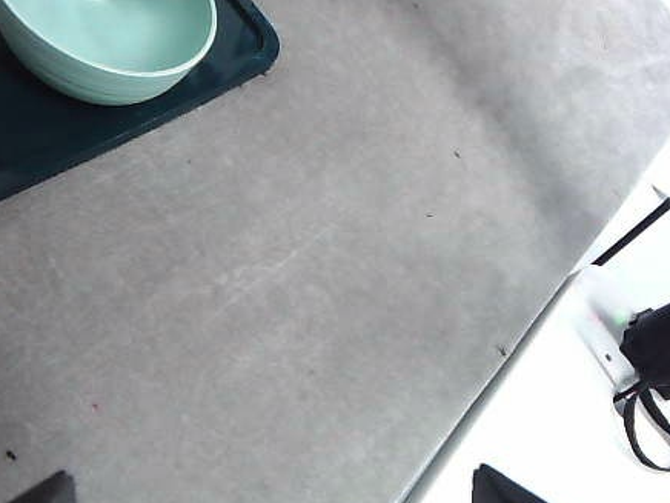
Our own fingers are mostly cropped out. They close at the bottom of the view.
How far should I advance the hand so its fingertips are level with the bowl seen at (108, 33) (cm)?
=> 34.9
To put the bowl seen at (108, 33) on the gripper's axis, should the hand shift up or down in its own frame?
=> up
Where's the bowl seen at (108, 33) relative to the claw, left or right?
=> left
